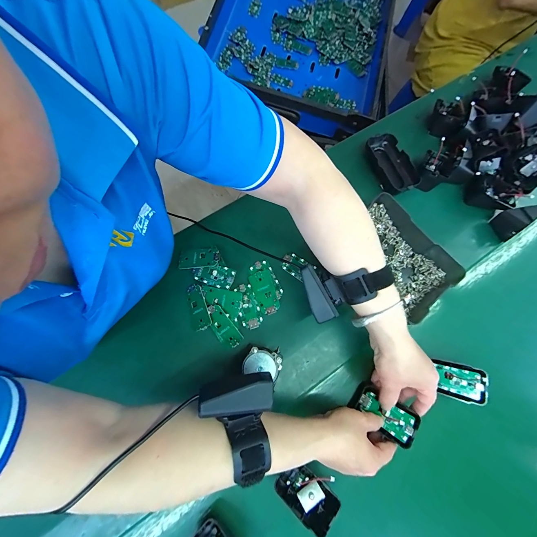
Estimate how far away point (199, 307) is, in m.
0.353
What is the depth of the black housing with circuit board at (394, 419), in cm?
32.3
